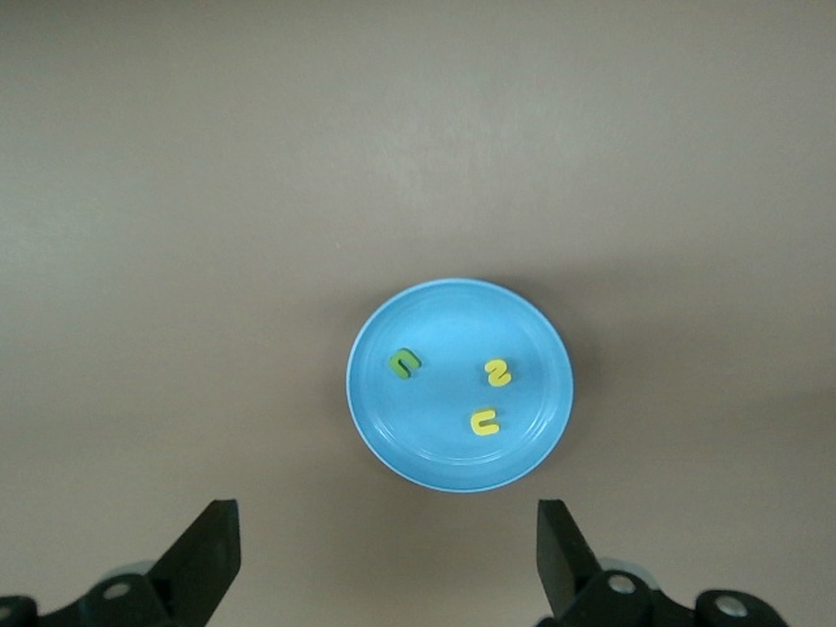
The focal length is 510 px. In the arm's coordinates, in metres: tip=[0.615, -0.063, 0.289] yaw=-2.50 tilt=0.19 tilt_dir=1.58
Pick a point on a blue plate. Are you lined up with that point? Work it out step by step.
Blue plate: pixel (457, 325)
Going straight down, the gripper lands at: (448, 310)
Error right in the picture: about 0.008 m
Error up in the picture: about -0.015 m
Picture right, in the arm's axes = (cos(yaw), sin(yaw)) = (cos(-2.50), sin(-2.50)) = (-0.801, -0.598)
Picture up, in the arm's axes = (-sin(yaw), cos(yaw)) = (0.598, -0.801)
Move = error right * picture right + error up * picture up = 0.008 * (-0.801, -0.598) + (-0.015) * (0.598, -0.801) = (-0.015, 0.007) m
Goal = tip + move = (0.615, -0.063) + (-0.015, 0.007) = (0.600, -0.056) m
Distance to move = sqrt((-0.015)^2 + 0.007^2) = 0.017 m
Lined up (within 0.02 m)? 0.017 < 0.02, so yes
